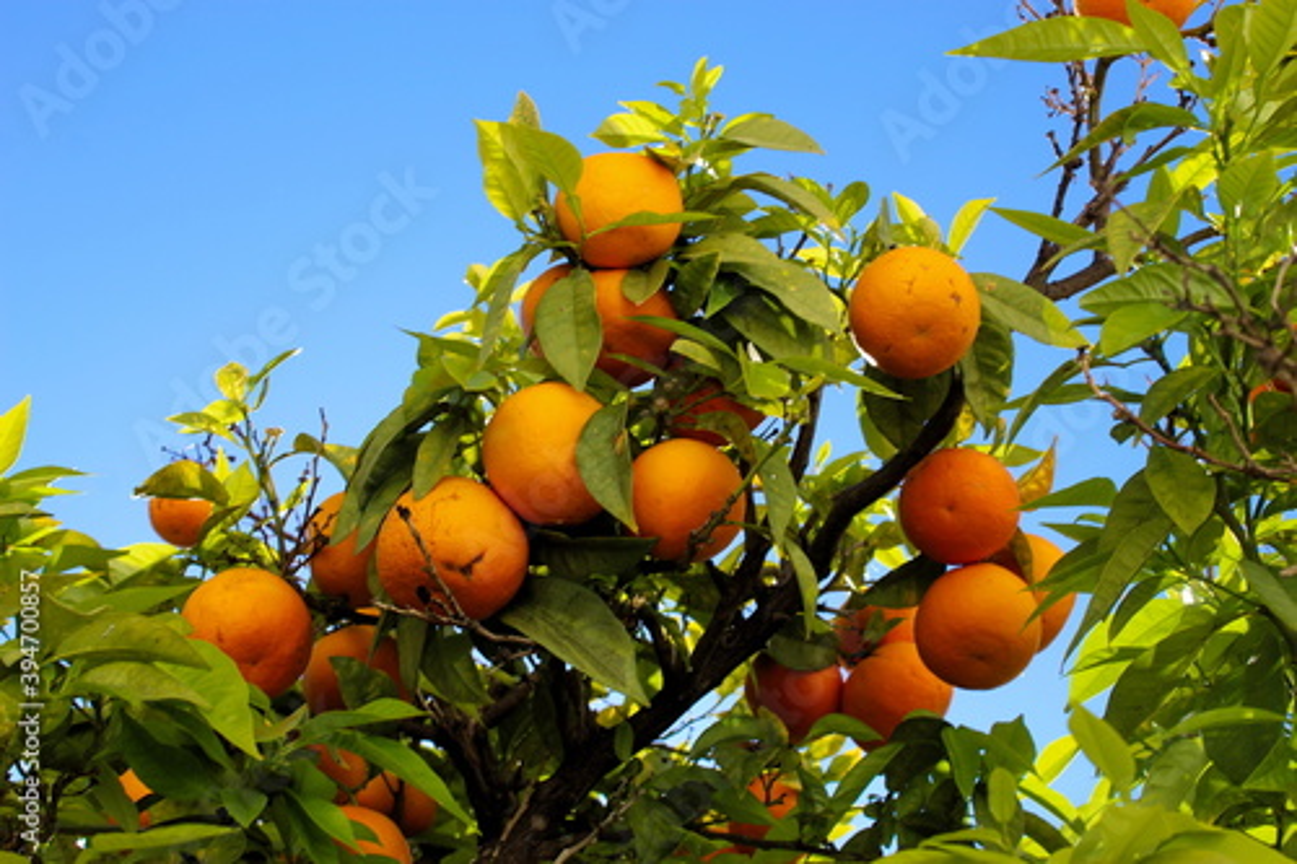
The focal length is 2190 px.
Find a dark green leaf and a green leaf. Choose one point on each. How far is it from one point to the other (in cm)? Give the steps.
Dark green leaf: at (577, 631), depth ≈ 109.2 cm
Green leaf: at (1059, 40), depth ≈ 101.6 cm
Offset in the image plane ≈ 36.1 cm
Depth offset = 109.2 − 101.6 = 7.6 cm
Total distance = √(offset in the image plane² + depth offset²) = √(36.1² + 7.6²) = 36.9 cm
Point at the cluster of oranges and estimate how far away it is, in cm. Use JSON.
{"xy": [942, 621], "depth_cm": 119.3}
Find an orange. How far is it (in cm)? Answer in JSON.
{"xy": [616, 323], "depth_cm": 113.3}
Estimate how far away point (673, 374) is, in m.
1.159
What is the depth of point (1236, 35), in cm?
100.2
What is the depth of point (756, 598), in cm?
121.9
